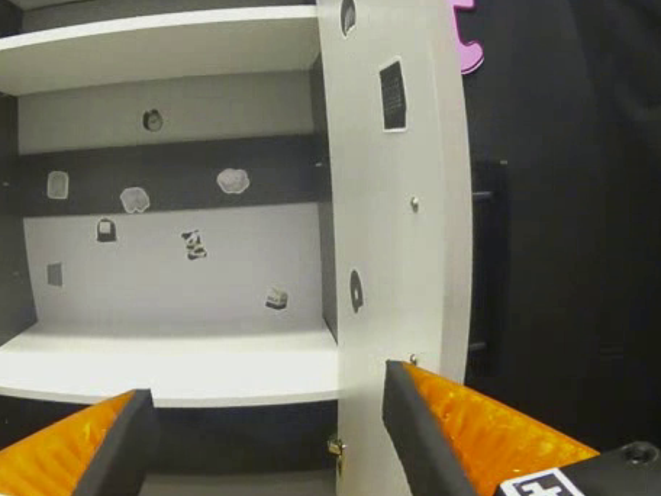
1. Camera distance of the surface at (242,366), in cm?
59 cm from the camera.
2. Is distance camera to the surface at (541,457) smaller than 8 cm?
no
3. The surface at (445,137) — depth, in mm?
Its depth is about 207 mm.
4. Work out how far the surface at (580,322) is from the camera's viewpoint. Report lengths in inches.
Its depth is about 41 in.
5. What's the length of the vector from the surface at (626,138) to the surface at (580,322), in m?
Roughly 0.51 m in a straight line.
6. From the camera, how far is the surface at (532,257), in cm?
I'd estimate 101 cm.
